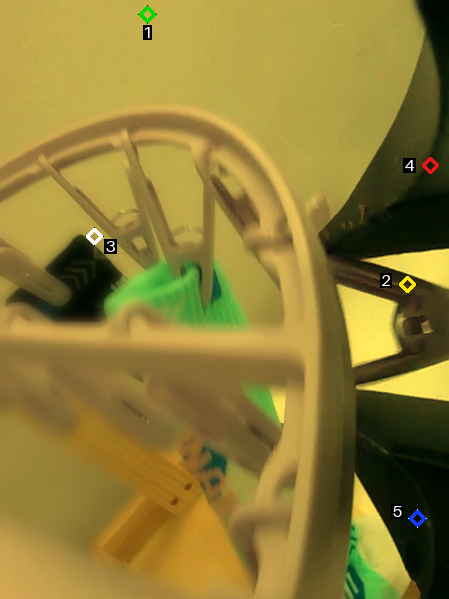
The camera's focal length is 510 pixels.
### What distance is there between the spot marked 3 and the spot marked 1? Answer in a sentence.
The spot marked 1 lies at a distance from the spot marked 3 of about 24 cm.

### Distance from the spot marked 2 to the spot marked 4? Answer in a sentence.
The distance separating the spot marked 4 and the spot marked 2 is roughly 7 cm.

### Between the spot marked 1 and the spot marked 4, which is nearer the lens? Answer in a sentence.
Looking at the spot marked 4 and the spot marked 1, the camera sits closer to the spot marked 4.

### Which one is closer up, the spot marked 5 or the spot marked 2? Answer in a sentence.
Looking at the spot marked 5 and the spot marked 2, what sits nearer the lens is the spot marked 5.

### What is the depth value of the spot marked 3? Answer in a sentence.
Measured from the camera, the spot marked 3 is 57 cm away.

